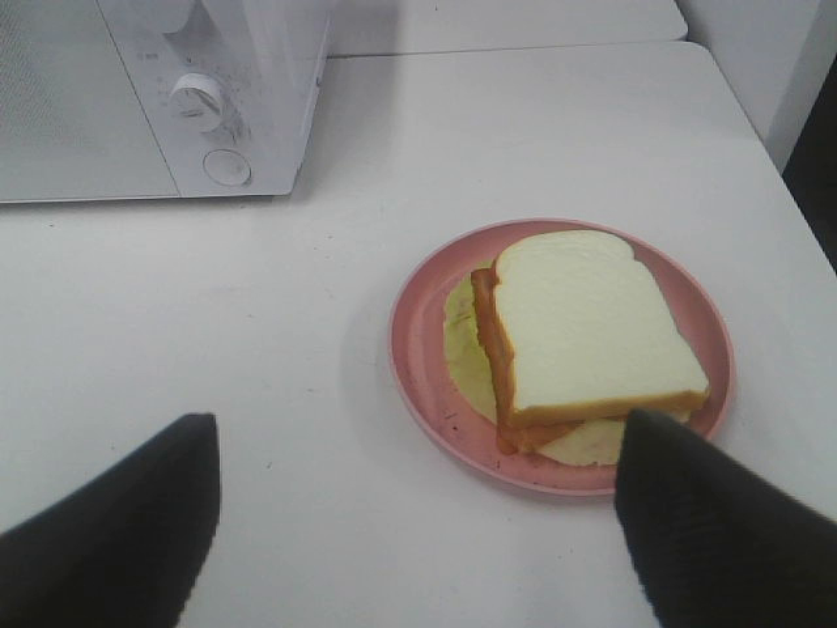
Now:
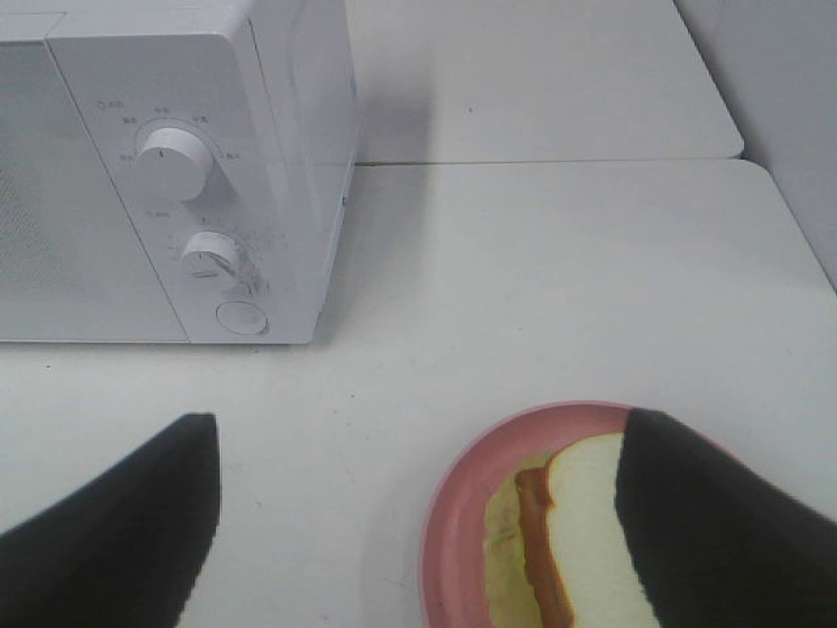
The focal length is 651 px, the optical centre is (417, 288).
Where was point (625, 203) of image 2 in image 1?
[577, 79]
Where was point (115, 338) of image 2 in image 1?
[114, 195]
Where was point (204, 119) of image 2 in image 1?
out of view
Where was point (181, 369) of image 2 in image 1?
[174, 223]
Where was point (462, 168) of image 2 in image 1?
[428, 57]
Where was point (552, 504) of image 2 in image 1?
[499, 282]
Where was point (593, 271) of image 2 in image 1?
[546, 133]
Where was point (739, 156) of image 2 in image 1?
[683, 38]
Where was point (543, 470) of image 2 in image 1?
[493, 265]
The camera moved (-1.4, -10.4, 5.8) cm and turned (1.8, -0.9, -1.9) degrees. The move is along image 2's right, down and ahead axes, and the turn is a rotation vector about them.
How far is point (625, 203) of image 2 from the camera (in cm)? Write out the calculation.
In image 1: (577, 79)
Lens distortion: small
With the camera's turn undone = (577, 79) rotated by (-1.8, 0.9, 1.9) degrees = (593, 106)
Shift in y = 106 - 203 = -97 px
Pixels from centre = 106 - 288 = -182 px
Depth = (focal length * move down - pixels from centre * move ahead) / shift = (651 * (-10.4) - (-182) * 5.8) / (-97) = (-6770.4 - (-1055.6)) / (-97) = -5714.8 / (-97) = 58.9 cm
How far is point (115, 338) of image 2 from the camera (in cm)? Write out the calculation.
In image 1: (114, 195)
Lens distortion: small
With the camera's turn undone = (114, 195) rotated by (-1.8, 0.9, 1.9) degrees = (130, 207)
Shift in y = 207 - 338 = -131 px
Pixels from centre = 207 - 288 = -81 px
Depth = (focal length * move down - pixels from centre * move ahead) / shift = (651 * (-10.4) - (-81) * 5.8) / (-131) = (-6770.4 - (-469.8)) / (-131) = -6300.6 / (-131) = 48.1 cm
